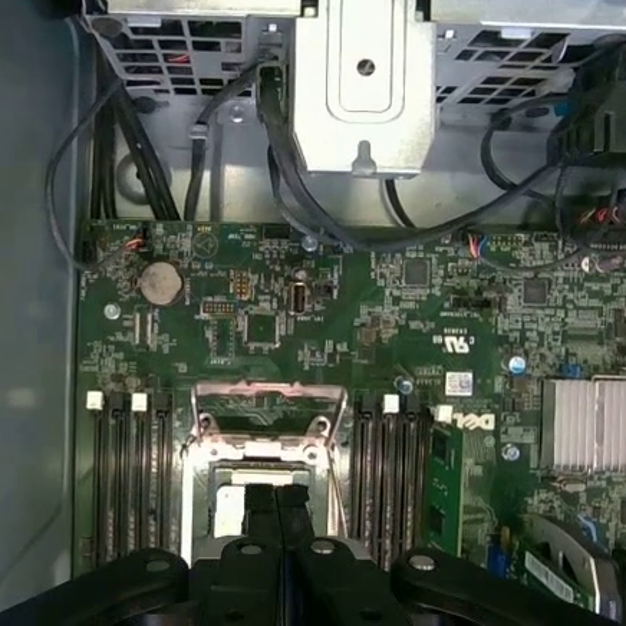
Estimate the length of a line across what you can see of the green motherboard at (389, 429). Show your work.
Real size ≈ 13.5 cm
Opposite edges: (389, 254), (389, 534)
Size in the image = 534 - 254 = 280 px
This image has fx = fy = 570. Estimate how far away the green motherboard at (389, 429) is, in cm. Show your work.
Distance = focal length * real size / size in the image = 570 * 13.5 / 280 = 27.5 cm
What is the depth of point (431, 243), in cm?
27.5
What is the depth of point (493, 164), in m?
0.26
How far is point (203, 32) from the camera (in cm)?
21.0
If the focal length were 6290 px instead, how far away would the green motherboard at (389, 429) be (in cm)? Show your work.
Distance = focal length * real size / size in the image = 6290 * 13.5 / 280 = 303.3 cm
